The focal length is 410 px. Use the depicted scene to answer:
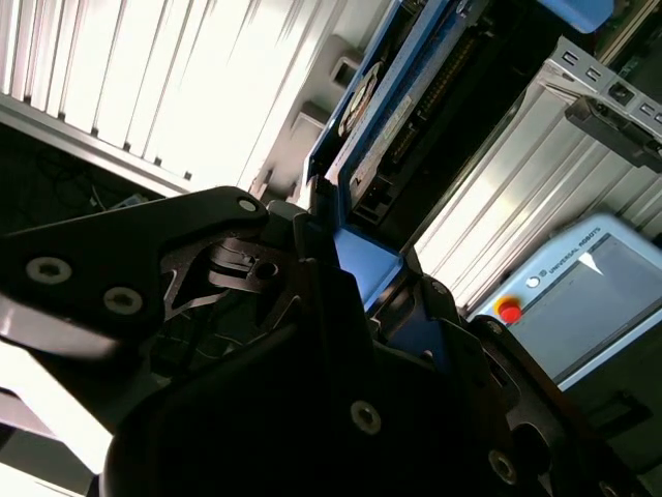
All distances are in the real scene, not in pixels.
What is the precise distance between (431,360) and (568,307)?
22.67 inches

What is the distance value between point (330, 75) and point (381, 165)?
1.178 feet

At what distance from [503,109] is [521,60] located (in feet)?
0.043

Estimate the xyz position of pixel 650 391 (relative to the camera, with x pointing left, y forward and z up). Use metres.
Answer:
(-1.504, 1.900, -0.683)

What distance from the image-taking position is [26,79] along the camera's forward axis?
467mm

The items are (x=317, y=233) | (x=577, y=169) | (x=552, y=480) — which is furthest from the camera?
(x=577, y=169)

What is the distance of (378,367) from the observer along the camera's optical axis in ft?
0.258

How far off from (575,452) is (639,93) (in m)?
0.309

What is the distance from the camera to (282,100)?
0.473 meters

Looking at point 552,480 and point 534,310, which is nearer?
point 552,480

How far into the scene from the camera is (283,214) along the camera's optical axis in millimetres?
125

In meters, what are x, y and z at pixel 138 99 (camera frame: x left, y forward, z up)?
(0.225, 0.476, 0.172)

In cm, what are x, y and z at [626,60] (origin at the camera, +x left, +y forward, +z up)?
(-31.1, 42.5, 19.5)

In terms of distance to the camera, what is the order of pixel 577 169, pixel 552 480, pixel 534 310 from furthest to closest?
pixel 534 310, pixel 577 169, pixel 552 480

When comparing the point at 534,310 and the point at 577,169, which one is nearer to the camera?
the point at 577,169

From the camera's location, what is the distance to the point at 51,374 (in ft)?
0.209

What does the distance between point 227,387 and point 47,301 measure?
0.101ft

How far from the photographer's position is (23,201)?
1.463 metres

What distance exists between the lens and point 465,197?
0.529 m

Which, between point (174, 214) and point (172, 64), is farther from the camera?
point (172, 64)

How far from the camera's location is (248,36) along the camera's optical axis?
43.9 centimetres

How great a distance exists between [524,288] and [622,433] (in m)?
2.131

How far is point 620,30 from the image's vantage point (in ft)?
1.330
